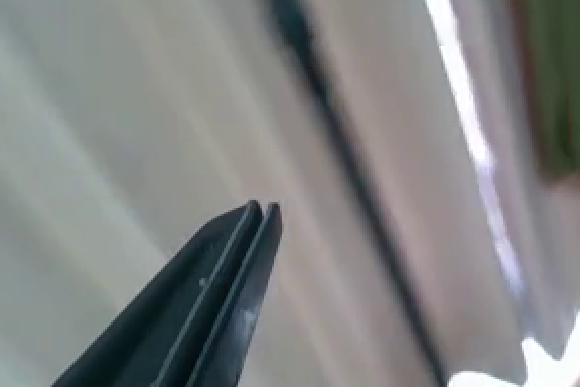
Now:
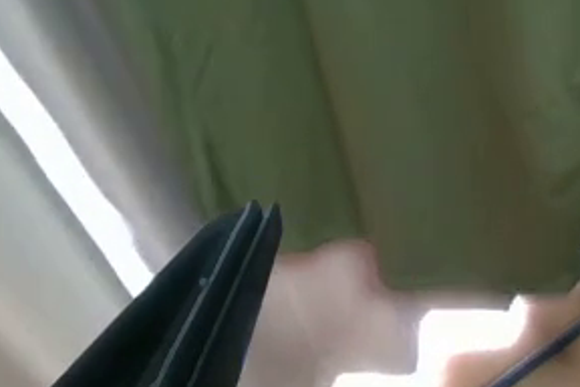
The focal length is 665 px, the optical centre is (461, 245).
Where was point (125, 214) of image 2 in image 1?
[496, 146]
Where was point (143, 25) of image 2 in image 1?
[537, 32]
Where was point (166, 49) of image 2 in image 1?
[545, 47]
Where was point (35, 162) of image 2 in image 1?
[457, 113]
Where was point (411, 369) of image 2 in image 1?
out of view
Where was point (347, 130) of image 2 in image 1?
out of view
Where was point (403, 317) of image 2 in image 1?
out of view
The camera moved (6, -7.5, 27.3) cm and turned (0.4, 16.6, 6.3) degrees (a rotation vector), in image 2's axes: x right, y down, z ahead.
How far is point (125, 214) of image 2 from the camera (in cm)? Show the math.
Same point in image 1: (496, 146)
Lens distortion: small
Corrected for the turn = (496, 146) rotated by (-0.4, -16.6, -6.3) degrees = (289, 155)
Shift in x = 289 - 125 = 164 px
Pixels from centre = 289 - 461 = -172 px
Depth = (focal length * move right - pixels from centre * move ahead) / shift = (665 * 6 - (-172) * 27.3) / 164 = (3990 - (-4695.6)) / 164 = 8685.6 / 164 = 53.0 cm
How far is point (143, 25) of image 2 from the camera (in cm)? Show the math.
Same point in image 1: (537, 32)
Lens distortion: small
Corrected for the turn = (537, 32) rotated by (-0.4, -16.6, -6.3) degrees = (319, 38)
Shift in x = 319 - 143 = 176 px
Pixels from centre = 319 - 461 = -142 px
Depth = (focal length * move right - pixels from centre * move ahead) / shift = (665 * 6 - (-142) * 27.3) / 176 = (3990 - (-3876.6)) / 176 = 7866.6 / 176 = 44.7 cm
